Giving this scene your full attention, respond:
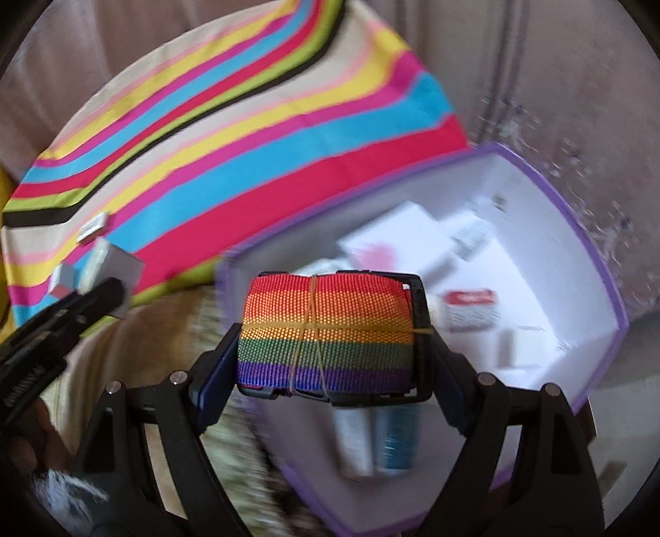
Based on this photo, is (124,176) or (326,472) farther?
(124,176)

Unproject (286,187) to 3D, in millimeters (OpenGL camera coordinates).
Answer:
(-42, 65, -223)

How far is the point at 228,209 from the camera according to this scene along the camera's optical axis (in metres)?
0.22

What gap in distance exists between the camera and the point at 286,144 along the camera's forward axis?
0.841ft

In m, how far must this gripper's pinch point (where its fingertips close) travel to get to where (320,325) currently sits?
0.04

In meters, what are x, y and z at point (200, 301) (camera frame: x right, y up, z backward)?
(-0.111, -0.035, -0.190)

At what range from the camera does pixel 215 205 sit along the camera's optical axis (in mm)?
228

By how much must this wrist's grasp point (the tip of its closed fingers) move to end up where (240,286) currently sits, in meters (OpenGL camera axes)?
(-0.078, 0.014, -0.071)

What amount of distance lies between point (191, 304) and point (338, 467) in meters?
0.20

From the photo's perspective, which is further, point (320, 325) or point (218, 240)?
point (218, 240)

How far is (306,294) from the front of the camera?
0.337 feet

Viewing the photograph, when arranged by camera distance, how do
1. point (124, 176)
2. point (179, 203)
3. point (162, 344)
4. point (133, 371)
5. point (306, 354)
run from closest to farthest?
1. point (306, 354)
2. point (133, 371)
3. point (162, 344)
4. point (179, 203)
5. point (124, 176)

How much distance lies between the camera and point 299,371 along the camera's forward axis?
8.6cm

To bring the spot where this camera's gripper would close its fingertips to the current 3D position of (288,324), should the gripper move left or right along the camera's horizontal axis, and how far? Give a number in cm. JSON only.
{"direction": "left", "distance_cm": 1.8}

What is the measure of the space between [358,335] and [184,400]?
0.220ft

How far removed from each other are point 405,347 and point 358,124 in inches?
9.85

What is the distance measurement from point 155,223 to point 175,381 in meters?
0.24

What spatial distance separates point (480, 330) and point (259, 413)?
0.739 feet

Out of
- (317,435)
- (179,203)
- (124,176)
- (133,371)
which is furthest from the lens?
(124,176)

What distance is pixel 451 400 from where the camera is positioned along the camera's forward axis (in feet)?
0.23

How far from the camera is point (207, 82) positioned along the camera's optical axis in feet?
1.33

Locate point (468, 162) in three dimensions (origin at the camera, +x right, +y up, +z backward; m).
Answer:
(0.136, 0.097, -0.218)

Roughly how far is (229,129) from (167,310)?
255mm

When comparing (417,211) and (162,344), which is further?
(417,211)

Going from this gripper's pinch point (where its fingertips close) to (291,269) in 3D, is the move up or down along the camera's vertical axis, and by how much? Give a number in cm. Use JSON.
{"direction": "up", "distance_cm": 2.6}

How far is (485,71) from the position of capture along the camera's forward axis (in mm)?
567

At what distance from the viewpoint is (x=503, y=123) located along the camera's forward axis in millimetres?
651
